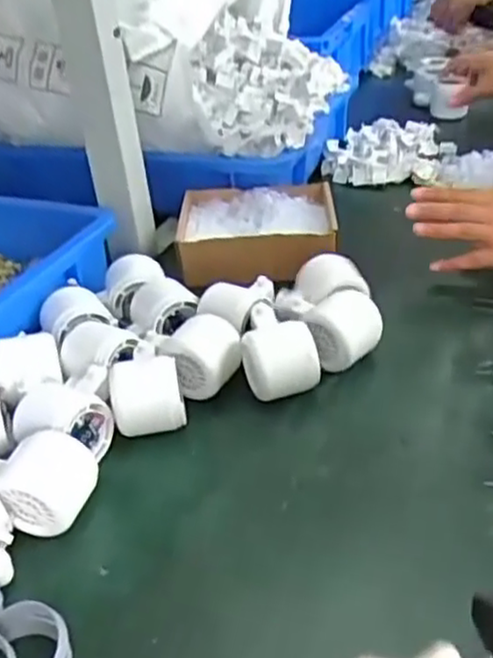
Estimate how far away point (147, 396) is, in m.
0.525
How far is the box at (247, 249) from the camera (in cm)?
74.5
